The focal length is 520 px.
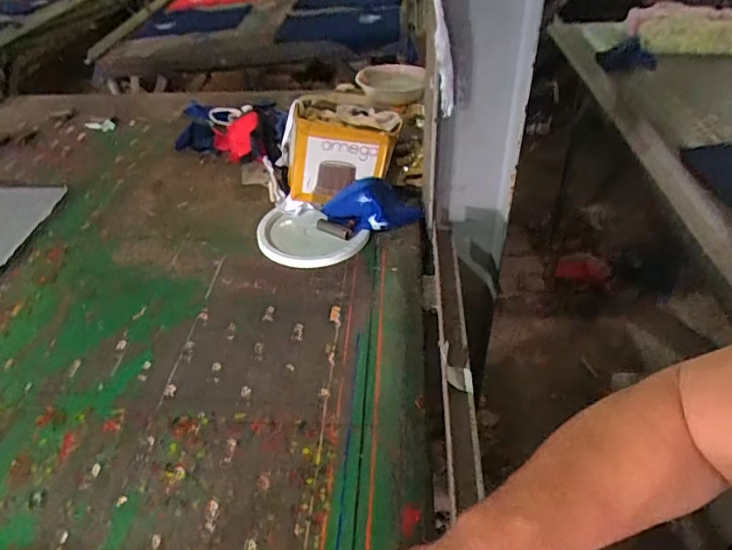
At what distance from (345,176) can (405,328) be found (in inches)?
12.59

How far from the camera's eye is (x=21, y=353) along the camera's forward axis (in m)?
0.739

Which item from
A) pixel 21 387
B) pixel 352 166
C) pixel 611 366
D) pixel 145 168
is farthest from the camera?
pixel 611 366

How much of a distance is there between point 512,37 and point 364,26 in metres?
1.560

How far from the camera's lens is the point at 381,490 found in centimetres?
55.8

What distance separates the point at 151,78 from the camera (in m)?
2.125

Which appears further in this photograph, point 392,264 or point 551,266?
point 551,266

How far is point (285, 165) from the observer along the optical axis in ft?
3.486

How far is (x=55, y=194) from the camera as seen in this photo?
103.8 cm

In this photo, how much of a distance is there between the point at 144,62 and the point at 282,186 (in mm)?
1350

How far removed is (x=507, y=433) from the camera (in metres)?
1.559

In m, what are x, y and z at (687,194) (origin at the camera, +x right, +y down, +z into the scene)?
(0.661, -0.165, 1.059)

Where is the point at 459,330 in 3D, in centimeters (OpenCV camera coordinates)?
(13.6, 8.1, 75.2)

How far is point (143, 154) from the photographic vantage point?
120.4cm

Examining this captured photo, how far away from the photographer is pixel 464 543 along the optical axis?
357mm

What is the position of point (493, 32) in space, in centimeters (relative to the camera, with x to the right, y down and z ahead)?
(17.0, -32.4, 69.0)

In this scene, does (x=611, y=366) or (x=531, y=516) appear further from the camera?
(x=611, y=366)

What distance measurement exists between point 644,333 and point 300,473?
1665 mm

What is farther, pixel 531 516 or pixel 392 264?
pixel 392 264

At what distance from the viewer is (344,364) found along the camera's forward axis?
69.5 cm

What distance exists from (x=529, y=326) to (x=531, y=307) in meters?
0.090

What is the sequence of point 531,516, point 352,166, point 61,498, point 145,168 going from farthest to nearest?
1. point 145,168
2. point 352,166
3. point 61,498
4. point 531,516

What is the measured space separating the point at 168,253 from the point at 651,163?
97.3 cm
